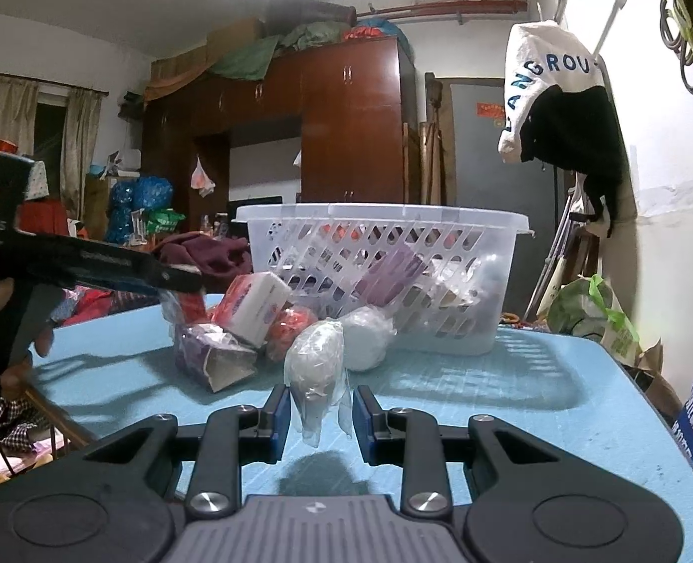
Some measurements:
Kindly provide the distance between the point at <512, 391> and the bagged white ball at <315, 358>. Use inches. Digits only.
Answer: 7.0
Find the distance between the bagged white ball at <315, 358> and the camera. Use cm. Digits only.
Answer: 14.2
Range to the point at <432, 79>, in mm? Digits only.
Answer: 2770
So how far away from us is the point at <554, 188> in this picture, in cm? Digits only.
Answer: 239.9
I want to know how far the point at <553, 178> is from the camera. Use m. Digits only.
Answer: 2.387
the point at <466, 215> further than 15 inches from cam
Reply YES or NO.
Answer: NO
